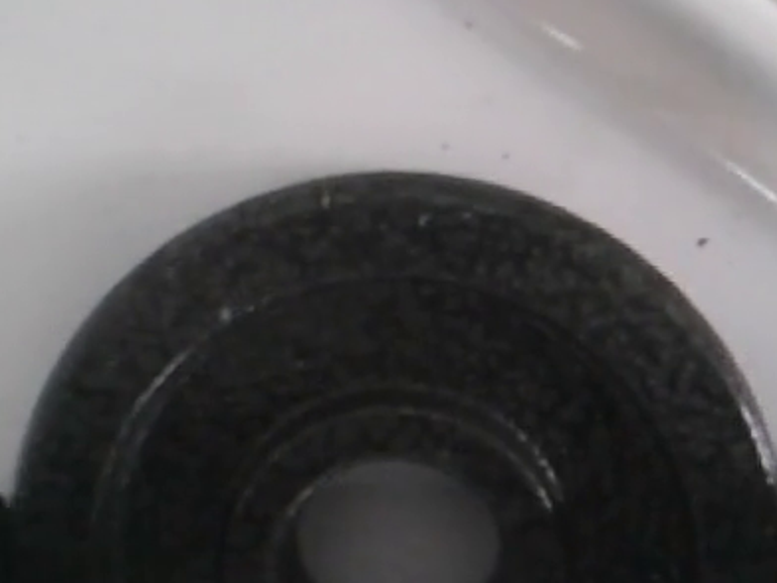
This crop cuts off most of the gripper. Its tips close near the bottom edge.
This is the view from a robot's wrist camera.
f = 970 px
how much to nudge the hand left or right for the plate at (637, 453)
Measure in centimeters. Right 2.3 cm.
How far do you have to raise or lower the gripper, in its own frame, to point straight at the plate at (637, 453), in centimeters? Up 1.5 cm.
